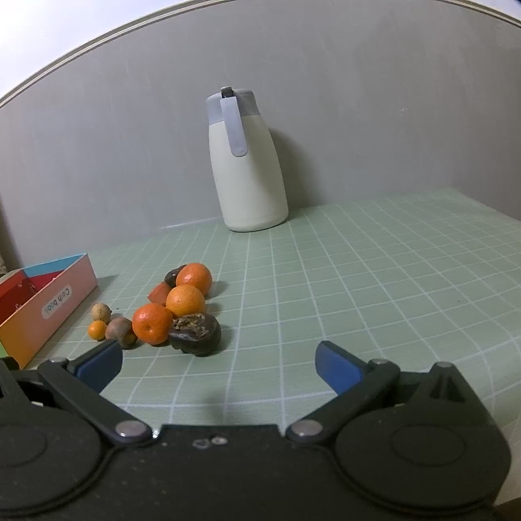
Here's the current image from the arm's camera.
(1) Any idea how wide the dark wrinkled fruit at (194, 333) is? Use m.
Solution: 0.043 m
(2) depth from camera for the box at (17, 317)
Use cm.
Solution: 28.5 cm
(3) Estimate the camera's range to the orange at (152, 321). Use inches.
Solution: 10.6 in
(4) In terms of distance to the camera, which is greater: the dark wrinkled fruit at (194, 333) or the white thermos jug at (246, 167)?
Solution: The white thermos jug
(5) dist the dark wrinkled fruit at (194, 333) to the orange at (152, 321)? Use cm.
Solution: 4.8 cm
